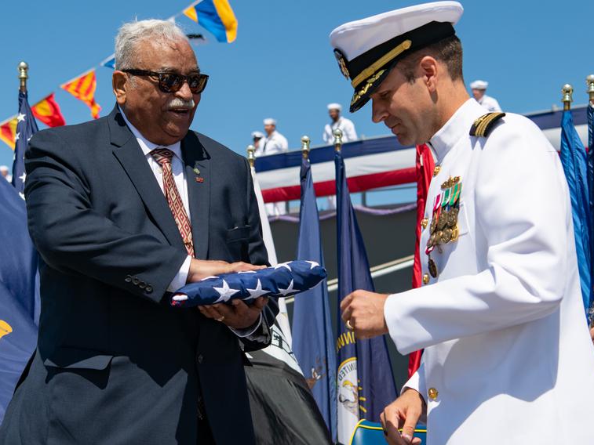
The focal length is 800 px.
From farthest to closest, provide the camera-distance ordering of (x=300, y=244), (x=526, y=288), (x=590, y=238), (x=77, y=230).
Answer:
(x=300, y=244) → (x=590, y=238) → (x=77, y=230) → (x=526, y=288)

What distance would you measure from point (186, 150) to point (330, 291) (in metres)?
7.10

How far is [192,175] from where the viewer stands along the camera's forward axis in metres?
2.44

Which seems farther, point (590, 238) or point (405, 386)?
point (590, 238)

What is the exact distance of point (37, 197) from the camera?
7.09ft

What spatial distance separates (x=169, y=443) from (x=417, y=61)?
120cm

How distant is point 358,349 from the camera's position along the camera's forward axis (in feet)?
18.8

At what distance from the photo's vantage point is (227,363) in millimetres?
2330

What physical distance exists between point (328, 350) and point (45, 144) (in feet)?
13.3

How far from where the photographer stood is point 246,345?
95.6 inches

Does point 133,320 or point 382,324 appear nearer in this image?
point 382,324

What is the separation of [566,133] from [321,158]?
114 inches

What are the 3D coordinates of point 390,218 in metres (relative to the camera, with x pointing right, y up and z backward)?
(1.06, 0.05, -9.12)

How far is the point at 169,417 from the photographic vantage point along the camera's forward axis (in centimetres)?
216

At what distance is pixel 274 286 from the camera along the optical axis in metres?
2.01

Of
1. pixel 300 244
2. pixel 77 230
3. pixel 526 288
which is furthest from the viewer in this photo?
pixel 300 244

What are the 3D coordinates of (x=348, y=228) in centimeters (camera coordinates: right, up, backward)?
(38, -4, -604)

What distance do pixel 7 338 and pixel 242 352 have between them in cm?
220

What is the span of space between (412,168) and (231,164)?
5437 mm

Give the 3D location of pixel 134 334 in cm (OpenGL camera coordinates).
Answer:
(-44, -31, -217)

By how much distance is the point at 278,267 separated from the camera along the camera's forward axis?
2058 millimetres

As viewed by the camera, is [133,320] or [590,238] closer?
[133,320]

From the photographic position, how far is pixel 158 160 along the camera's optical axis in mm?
2424
